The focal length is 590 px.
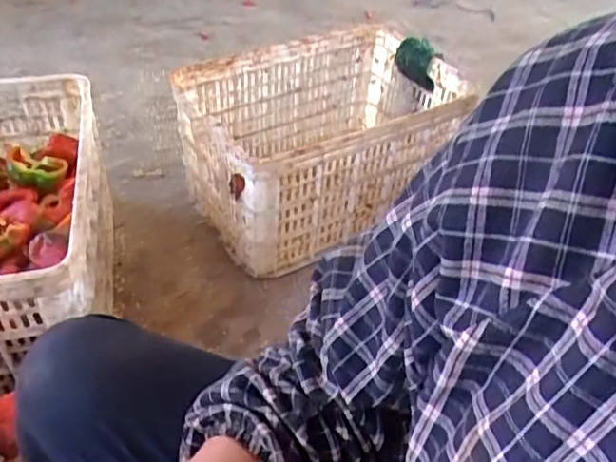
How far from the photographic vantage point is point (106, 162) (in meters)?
1.365

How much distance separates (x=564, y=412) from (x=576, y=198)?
0.078 m

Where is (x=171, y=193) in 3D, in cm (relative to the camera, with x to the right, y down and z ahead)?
(-30.7, -8.4, 133.5)

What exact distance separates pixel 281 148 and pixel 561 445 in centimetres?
128.8

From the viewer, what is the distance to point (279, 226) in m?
1.080

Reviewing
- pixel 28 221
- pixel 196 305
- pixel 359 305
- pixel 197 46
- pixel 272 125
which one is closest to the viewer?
pixel 359 305

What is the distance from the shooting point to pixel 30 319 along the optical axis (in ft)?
2.644

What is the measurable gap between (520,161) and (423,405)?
13.2 centimetres

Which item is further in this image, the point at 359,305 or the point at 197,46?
the point at 197,46

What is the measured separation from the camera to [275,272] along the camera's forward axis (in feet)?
3.770

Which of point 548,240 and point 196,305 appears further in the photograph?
point 196,305

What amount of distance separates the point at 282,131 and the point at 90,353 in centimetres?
105.6

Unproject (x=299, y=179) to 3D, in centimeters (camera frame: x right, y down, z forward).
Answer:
(-1.4, -8.9, 102.2)

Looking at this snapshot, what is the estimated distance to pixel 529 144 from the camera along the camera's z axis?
242 mm

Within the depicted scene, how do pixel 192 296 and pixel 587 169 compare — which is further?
pixel 192 296

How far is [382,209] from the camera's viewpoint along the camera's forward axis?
1217mm

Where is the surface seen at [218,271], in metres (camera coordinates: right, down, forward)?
(-0.174, 0.078, 1.150)

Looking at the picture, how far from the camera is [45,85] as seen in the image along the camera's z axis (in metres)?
1.135

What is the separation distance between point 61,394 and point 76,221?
434 millimetres

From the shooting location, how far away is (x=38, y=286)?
2.473 ft

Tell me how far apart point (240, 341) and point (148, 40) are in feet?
4.476

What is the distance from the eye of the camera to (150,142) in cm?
150.4

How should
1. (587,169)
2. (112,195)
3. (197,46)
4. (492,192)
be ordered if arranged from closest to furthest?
(587,169) < (492,192) < (112,195) < (197,46)
